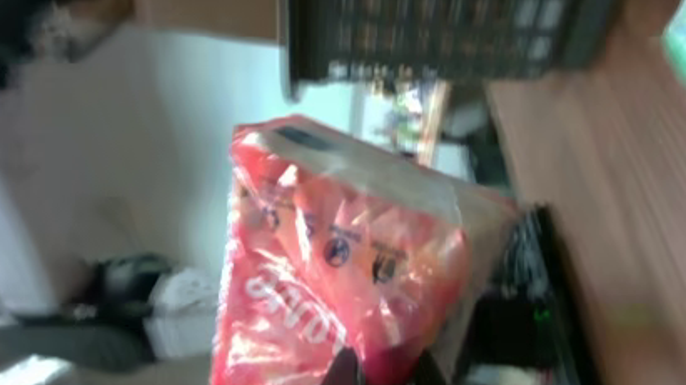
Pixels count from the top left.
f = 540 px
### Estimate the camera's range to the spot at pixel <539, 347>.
approx. 43.7cm

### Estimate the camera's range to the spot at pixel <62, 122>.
approx. 305.5cm

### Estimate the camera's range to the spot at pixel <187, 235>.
approx. 351.3cm

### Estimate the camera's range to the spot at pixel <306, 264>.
approx. 10.5cm

